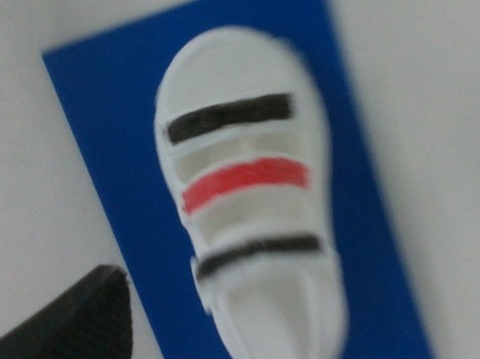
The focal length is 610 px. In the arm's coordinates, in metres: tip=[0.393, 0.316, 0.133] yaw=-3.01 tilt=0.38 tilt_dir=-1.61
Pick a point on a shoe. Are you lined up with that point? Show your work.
Shoe: pixel (248, 208)
Where the gripper would land: (284, 259)
Offset right in the picture ≈ -0.011 m
Offset up in the picture ≈ 0.016 m
Picture right, in the arm's axes = (cos(yaw), sin(yaw)) = (cos(-3.01), sin(-3.01)) = (-0.991, -0.131)
Picture up, in the arm's axes = (-sin(yaw), cos(yaw)) = (0.131, -0.991)
Move = offset right × picture right + offset up × picture up = -0.011 × (-0.991, -0.131) + 0.016 × (0.131, -0.991) = (0.013, -0.014) m
New position = tip + move = (0.393, 0.316) + (0.013, -0.014) = (0.406, 0.302) m
Length of the move = √(0.013² + (-0.014)²) = 0.019 m
Lined up (within 0.02 m)? 0.019 < 0.02, so yes
